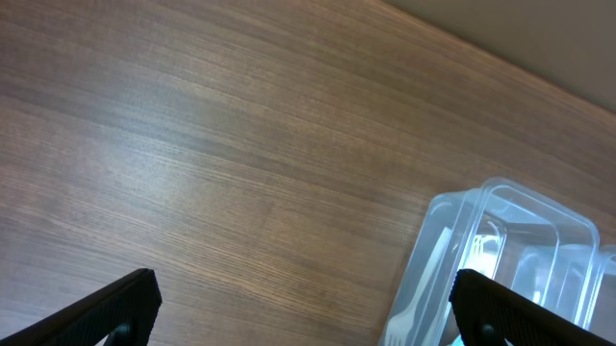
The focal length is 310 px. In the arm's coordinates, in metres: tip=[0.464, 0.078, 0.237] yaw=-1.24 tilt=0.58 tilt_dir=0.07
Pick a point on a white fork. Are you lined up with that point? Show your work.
White fork: pixel (400, 322)
Going straight down, the gripper lands at: (269, 227)
Offset right in the image ≈ 0.150 m
Offset up in the image ≈ -0.108 m
Image right, in the arm's axes = (cos(yaw), sin(yaw)) = (cos(-1.24), sin(-1.24)) = (0.325, -0.946)
Image up, in the arm's axes = (-sin(yaw), cos(yaw)) = (0.946, 0.325)
Move = offset right × image right + offset up × image up = 0.150 × (0.325, -0.946) + (-0.108) × (0.946, 0.325) = (-0.053, -0.177) m
New position = tip + move = (0.464, 0.078) + (-0.053, -0.177) = (0.411, -0.099) m
Distance to move = √((-0.053)² + (-0.177)²) = 0.185 m
Lined up (within 0.02 m)? 0.185 ≥ 0.02, so no
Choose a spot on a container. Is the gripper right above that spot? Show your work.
Container: pixel (499, 231)
Going straight down, the gripper lands at: (269, 227)
Offset right in the image ≈ 0.280 m
Offset up in the image ≈ -0.005 m
Image right, in the arm's axes = (cos(yaw), sin(yaw)) = (cos(-1.24), sin(-1.24)) = (0.325, -0.946)
Image up, in the arm's axes = (-sin(yaw), cos(yaw)) = (0.946, 0.325)
Move = offset right × image right + offset up × image up = 0.280 × (0.325, -0.946) + (-0.005) × (0.946, 0.325) = (0.086, -0.267) m
New position = tip + move = (0.464, 0.078) + (0.086, -0.267) = (0.550, -0.189) m
Distance to move = √(0.086² + (-0.267)²) = 0.281 m
Lined up (within 0.02 m)? 0.281 ≥ 0.02, so no
